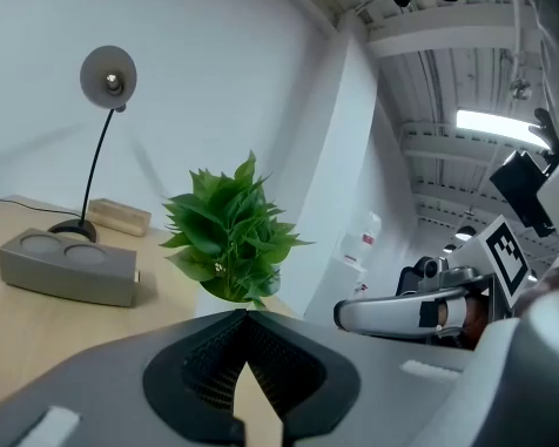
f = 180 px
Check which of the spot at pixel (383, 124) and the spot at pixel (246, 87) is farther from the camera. The spot at pixel (383, 124), it's more distant.
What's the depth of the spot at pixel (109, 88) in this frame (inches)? Depth: 9.4 inches.
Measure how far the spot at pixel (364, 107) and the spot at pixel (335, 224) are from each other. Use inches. Best guess: 35.2 inches.
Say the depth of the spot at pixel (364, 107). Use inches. The camera is 45.7 inches from the spot at pixel (364, 107).
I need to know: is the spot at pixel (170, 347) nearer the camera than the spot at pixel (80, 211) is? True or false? True
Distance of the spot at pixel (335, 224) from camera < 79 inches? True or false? True
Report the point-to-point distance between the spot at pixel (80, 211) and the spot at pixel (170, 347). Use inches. Roughly 32.1 inches in a straight line.
